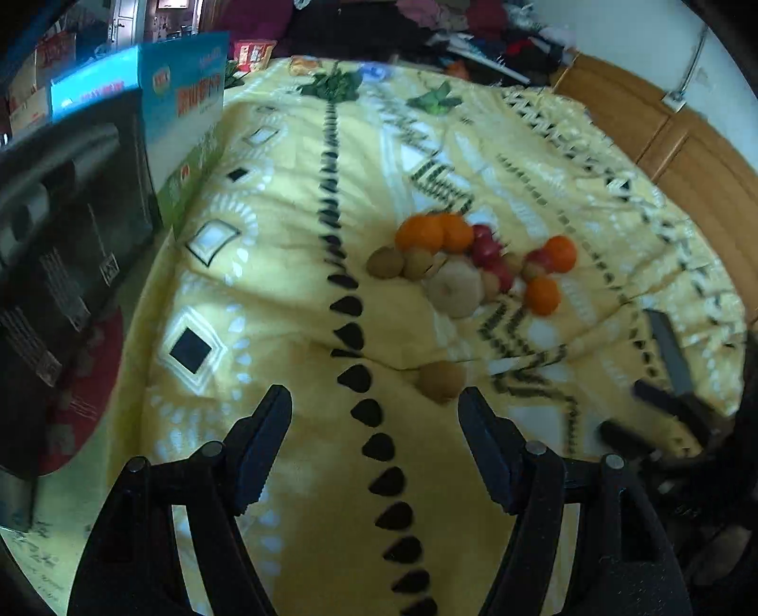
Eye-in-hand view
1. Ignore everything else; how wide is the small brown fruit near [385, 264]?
2.4 centimeters
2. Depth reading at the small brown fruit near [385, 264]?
19.6 centimeters
